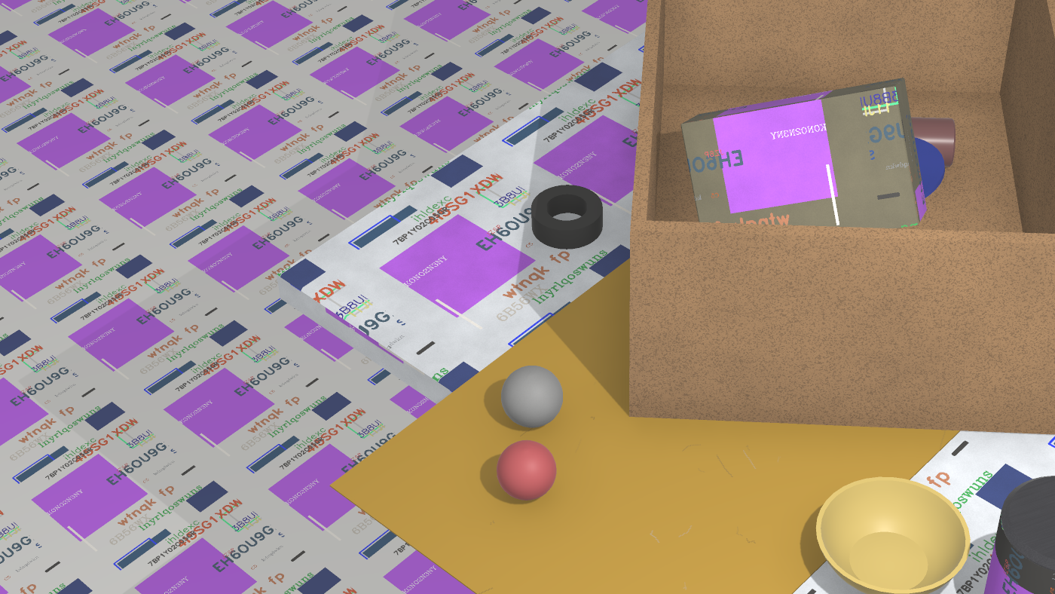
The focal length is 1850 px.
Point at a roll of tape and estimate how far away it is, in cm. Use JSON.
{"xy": [568, 229], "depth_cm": 141.3}
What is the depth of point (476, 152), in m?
1.519
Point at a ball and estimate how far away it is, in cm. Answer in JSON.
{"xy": [532, 396], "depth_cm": 125.6}
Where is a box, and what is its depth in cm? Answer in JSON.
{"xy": [809, 160], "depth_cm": 129.9}
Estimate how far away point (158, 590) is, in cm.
195.7
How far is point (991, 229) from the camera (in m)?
1.420
